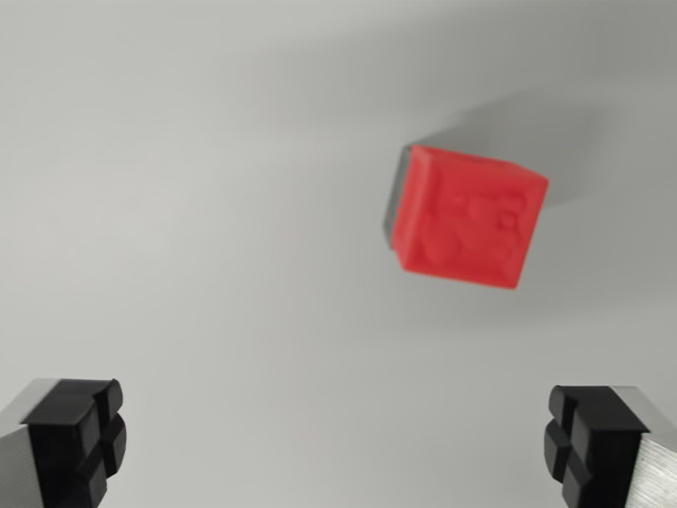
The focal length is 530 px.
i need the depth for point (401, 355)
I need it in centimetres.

approximately 37.9 centimetres

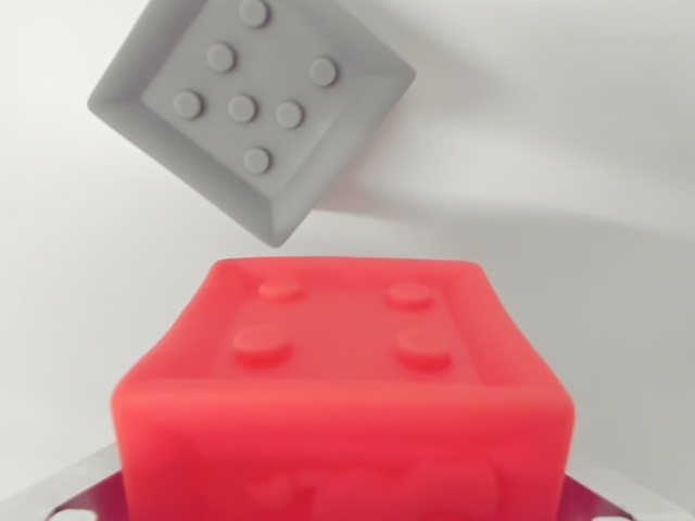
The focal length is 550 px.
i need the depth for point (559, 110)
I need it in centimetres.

approximately 17.9 centimetres

